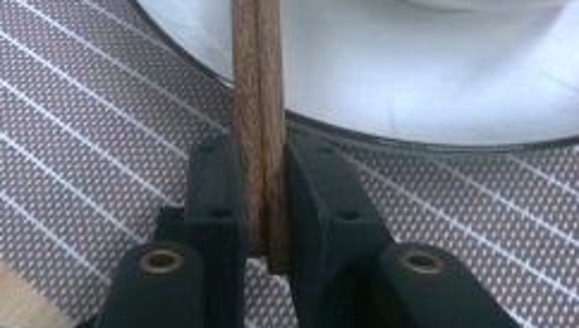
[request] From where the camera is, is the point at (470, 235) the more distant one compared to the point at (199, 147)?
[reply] Yes.
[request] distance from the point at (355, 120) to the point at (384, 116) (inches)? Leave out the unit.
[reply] 0.3
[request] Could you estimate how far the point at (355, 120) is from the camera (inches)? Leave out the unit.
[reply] 5.3
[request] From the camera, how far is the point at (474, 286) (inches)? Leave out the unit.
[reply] 2.7
